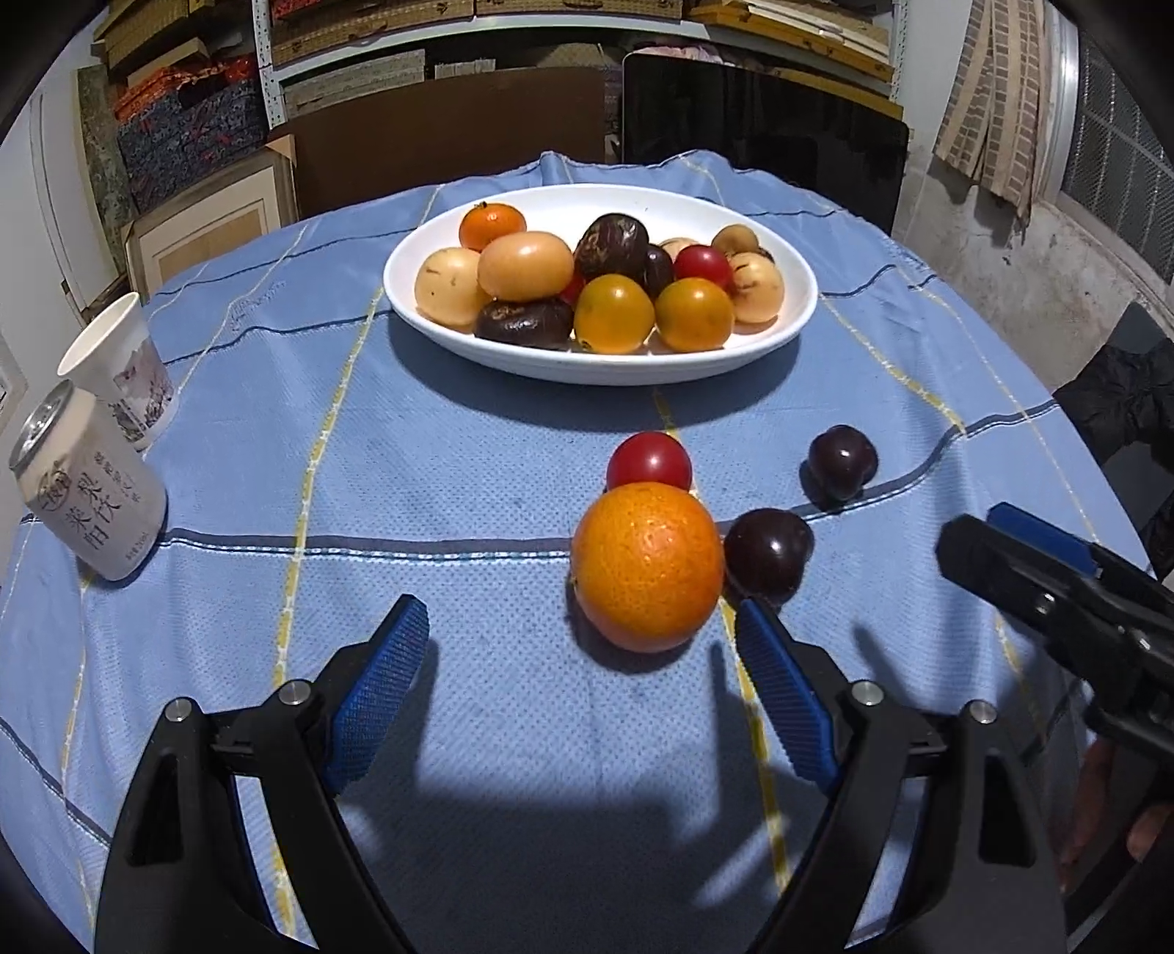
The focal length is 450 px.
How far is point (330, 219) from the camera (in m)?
0.389
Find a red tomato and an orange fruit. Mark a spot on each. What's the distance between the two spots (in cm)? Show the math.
Red tomato: at (646, 459), depth ≈ 14.6 cm
Orange fruit: at (646, 548), depth ≈ 10.7 cm
Offset across the image ≈ 2.4 cm
Depth offset = 14.6 − 10.7 = 3.9 cm
Total distance = √(offset across the image² + depth offset²) = √(2.4² + 3.9²) = 4.6 cm
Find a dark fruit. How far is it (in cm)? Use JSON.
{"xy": [841, 459], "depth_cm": 15.5}
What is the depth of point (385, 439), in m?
0.185
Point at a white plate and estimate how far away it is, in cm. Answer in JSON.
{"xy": [564, 210], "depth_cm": 30.8}
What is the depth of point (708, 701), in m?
0.124
